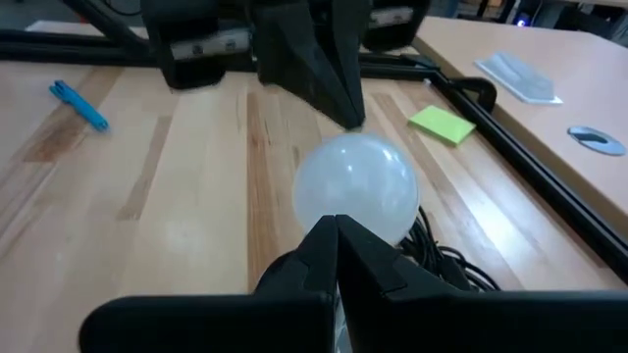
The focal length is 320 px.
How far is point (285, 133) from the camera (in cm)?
39.8
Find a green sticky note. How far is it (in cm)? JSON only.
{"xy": [435, 119], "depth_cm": 46.6}
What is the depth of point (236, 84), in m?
0.479
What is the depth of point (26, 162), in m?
0.306
